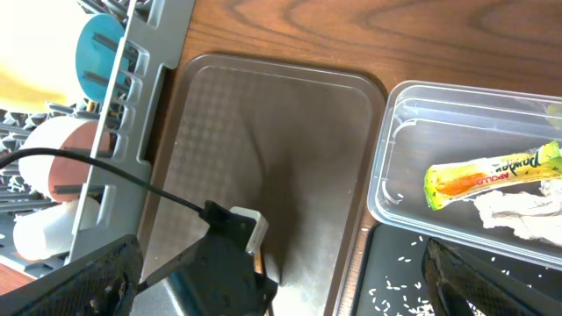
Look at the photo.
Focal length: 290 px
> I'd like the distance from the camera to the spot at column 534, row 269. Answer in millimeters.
Looks like 303 mm.
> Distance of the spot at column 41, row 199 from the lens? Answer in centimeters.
The spot at column 41, row 199 sits about 48.6 cm away.
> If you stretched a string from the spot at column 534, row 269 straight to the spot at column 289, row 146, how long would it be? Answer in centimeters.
30.5 cm or so.
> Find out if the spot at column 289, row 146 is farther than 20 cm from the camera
Yes.
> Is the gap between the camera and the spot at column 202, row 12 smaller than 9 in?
No.
